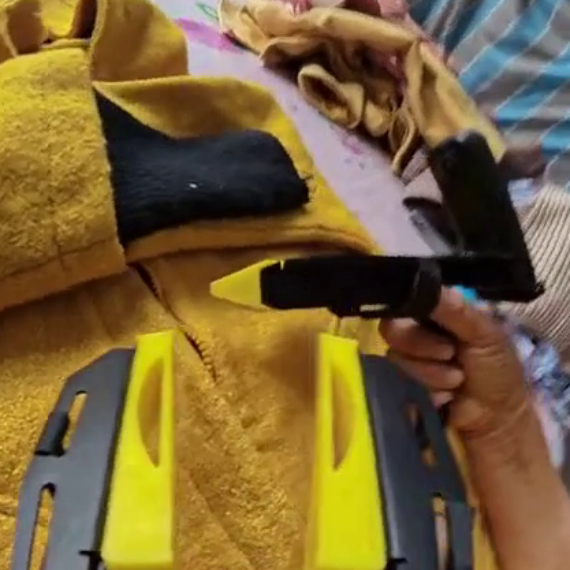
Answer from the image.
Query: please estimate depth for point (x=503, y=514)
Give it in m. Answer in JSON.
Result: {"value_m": 0.263}
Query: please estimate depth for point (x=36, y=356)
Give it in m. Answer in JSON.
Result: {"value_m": 0.169}
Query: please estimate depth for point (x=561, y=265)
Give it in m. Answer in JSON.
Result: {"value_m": 0.595}
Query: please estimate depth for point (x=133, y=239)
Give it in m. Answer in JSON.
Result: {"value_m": 0.225}
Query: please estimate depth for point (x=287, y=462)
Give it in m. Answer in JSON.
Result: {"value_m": 0.222}
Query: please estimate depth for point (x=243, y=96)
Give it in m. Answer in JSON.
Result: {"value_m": 0.408}
